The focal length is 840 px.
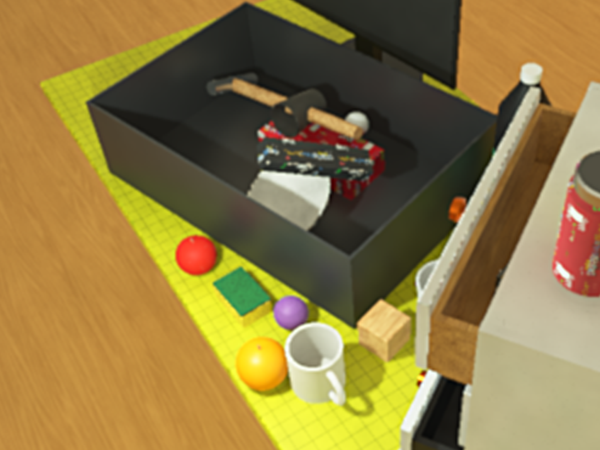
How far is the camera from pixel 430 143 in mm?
1547

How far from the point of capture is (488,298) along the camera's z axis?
87.9 centimetres

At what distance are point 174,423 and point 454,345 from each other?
1660mm

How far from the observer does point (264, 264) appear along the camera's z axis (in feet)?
4.597

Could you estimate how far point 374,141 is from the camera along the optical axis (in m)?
1.619

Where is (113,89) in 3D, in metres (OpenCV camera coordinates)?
(-0.331, -0.243, 1.528)

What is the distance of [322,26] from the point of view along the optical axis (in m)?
1.908

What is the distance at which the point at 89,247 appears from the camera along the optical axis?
2.788 metres

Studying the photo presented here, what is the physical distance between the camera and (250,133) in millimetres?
1666

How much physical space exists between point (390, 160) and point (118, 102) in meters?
0.509

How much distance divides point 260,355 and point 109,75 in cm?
87.5

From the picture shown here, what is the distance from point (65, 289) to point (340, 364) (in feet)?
5.459

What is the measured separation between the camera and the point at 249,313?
4.351 ft

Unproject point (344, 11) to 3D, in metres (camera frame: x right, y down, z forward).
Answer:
(0.090, -0.433, 1.692)
